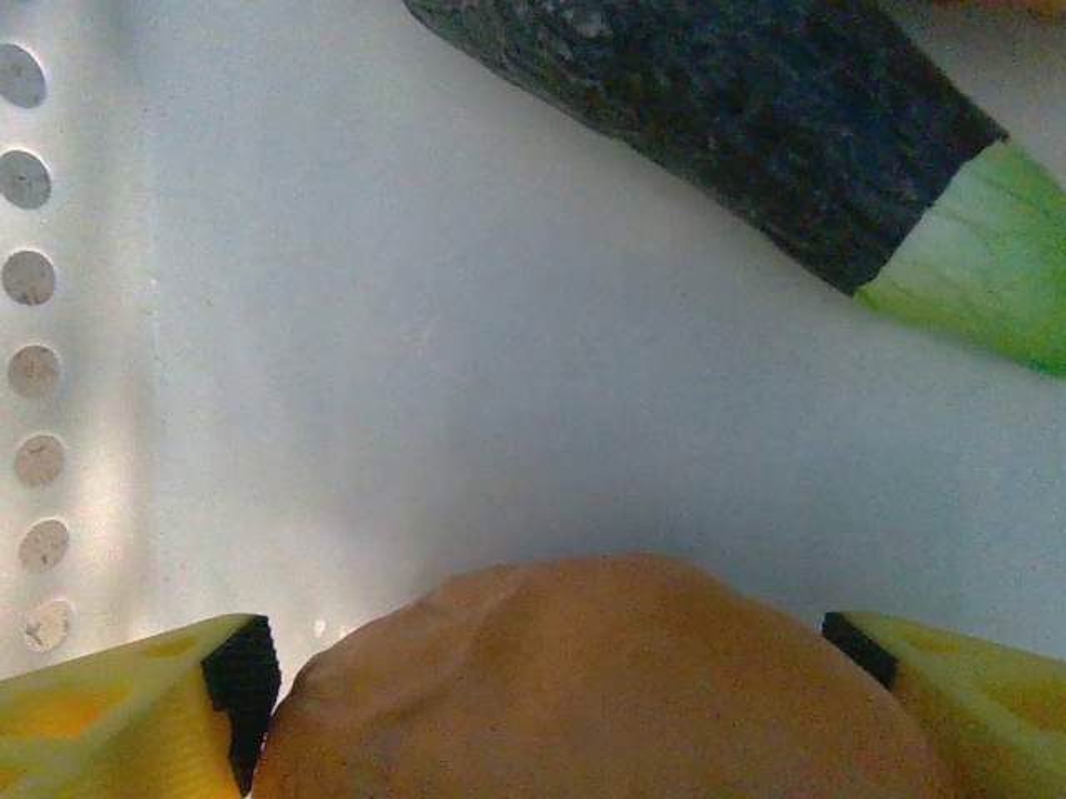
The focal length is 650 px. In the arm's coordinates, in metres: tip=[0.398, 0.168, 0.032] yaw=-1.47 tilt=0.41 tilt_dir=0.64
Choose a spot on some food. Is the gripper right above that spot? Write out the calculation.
Food: at (590, 678)
Spot straight below the gripper: (545, 648)
Gap right in the image ~ 0.010 m
Gap up in the image ~ 0.010 m, ignoring height (the point only appears below the landing spot because of the viewpoint)
Image right, in the arm's axes = (cos(yaw), sin(yaw)) = (cos(-1.47), sin(-1.47)) = (0.101, -0.995)
Image up, in the arm's axes = (-sin(yaw), cos(yaw)) = (0.995, 0.101)
Move = gap right * image right + gap up * image up = 0.010 * (0.101, -0.995) + 0.010 * (0.995, 0.101) = (0.011, -0.009) m
Target = tip + move = (0.398, 0.168) + (0.011, -0.009) = (0.409, 0.159) m
Distance to move = sqrt(0.011**2 + (-0.009)**2) = 0.014 m
Lined up (within 0.02 m)? 0.014 < 0.02, so yes
